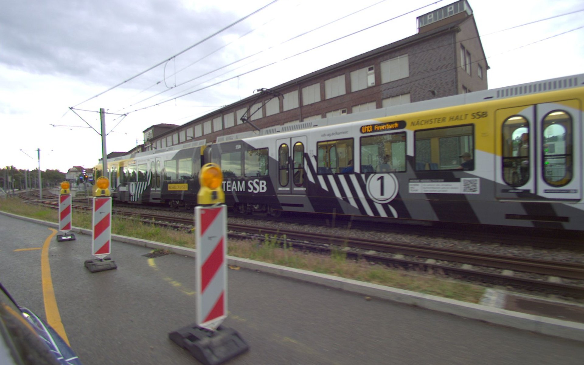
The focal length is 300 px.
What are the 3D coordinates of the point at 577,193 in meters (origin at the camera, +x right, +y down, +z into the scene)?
(6.11, 0.25, 6.39)

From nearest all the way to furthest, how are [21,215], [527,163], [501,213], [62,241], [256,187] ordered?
[527,163] < [501,213] < [62,241] < [256,187] < [21,215]

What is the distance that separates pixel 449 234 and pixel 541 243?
1.94 meters

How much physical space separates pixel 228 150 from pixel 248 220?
167 inches

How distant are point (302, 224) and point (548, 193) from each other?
21.1ft

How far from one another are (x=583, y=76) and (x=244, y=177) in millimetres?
10745

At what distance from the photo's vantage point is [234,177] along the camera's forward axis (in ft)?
44.6

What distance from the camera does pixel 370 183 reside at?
30.8 ft

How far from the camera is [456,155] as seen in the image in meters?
7.87

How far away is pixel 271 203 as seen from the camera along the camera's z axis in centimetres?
1258

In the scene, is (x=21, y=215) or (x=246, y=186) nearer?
(x=246, y=186)

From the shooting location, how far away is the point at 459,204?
25.7 feet

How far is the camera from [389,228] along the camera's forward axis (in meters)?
9.40

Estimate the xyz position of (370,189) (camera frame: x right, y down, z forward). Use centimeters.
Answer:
(256, 24, 940)

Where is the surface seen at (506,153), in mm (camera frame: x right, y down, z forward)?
(5159, -647, 7143)

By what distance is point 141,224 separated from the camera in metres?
9.69

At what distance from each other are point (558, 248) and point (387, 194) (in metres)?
3.94

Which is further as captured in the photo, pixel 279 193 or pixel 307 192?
pixel 279 193

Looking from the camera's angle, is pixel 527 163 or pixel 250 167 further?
pixel 250 167

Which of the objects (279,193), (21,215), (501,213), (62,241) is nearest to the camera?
(501,213)

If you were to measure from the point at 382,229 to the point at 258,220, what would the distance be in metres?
4.77

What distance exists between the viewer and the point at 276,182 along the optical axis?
11985 mm

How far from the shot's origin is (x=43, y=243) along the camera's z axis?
26.8 ft
